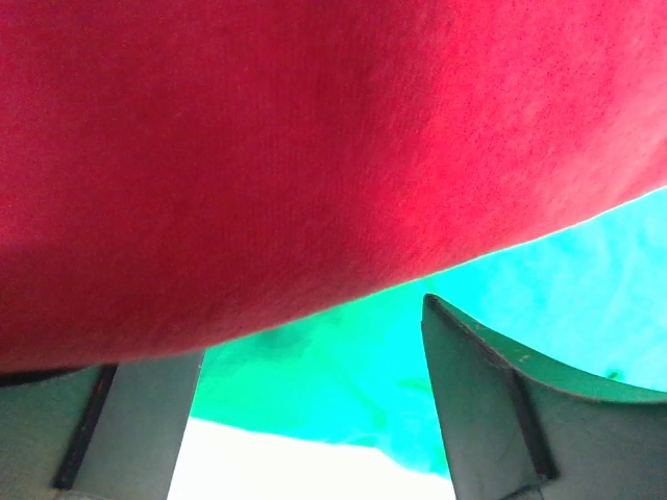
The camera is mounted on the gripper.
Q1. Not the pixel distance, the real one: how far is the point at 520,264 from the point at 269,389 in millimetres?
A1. Around 171 millimeters, point to point.

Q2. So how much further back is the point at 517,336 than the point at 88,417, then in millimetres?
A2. The point at 517,336 is farther by 224 millimeters.

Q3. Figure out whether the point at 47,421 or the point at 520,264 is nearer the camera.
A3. The point at 47,421 sits closer.

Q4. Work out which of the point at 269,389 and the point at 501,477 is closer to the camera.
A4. It's the point at 501,477.

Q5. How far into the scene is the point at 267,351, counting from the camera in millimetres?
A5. 203 millimeters from the camera.

